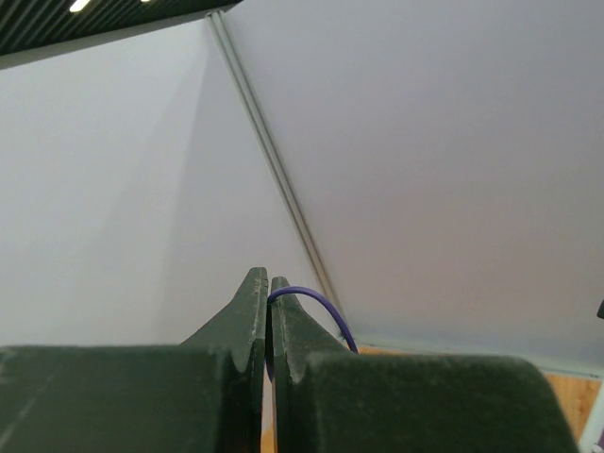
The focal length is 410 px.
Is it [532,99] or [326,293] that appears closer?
[532,99]

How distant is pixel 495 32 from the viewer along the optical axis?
700mm

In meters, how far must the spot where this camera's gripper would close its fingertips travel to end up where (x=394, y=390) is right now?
0.12

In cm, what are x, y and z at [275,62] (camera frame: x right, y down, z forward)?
(-6.4, -37.7, 94.0)

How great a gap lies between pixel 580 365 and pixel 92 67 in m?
1.15

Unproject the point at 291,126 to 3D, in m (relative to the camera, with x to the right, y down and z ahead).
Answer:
(-0.029, -0.244, 1.004)

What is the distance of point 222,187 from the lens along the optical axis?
92.7 cm

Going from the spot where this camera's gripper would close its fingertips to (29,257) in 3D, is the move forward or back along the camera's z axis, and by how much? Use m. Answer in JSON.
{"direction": "forward", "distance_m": 0.458}

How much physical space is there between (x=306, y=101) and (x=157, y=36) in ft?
1.14

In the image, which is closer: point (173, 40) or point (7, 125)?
point (7, 125)

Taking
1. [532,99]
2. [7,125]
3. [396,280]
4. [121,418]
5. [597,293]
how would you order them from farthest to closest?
[396,280], [597,293], [532,99], [7,125], [121,418]

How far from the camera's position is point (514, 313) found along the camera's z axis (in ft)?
3.09

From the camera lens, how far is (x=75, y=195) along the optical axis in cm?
66.7

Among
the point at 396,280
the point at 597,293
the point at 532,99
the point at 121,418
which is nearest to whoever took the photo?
the point at 121,418

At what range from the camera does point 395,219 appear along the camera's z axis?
0.98 m

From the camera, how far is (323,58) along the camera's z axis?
0.88 metres

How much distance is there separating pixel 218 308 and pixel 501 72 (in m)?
0.72

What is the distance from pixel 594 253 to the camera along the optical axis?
79.4 centimetres

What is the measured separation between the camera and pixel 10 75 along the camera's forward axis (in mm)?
596

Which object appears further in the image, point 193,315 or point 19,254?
point 193,315

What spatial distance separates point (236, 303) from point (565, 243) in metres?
0.88

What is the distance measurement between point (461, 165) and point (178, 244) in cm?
59.6

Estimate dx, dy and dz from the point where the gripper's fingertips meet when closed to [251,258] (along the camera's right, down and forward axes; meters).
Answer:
(-0.113, 0.057, 0.845)

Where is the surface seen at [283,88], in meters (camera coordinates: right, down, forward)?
(-0.045, -0.325, 0.962)

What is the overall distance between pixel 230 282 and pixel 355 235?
1.137 ft

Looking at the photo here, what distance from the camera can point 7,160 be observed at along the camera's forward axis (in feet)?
1.93

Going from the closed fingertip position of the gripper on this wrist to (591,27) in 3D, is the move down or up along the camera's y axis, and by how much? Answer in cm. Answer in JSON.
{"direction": "up", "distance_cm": 31.7}
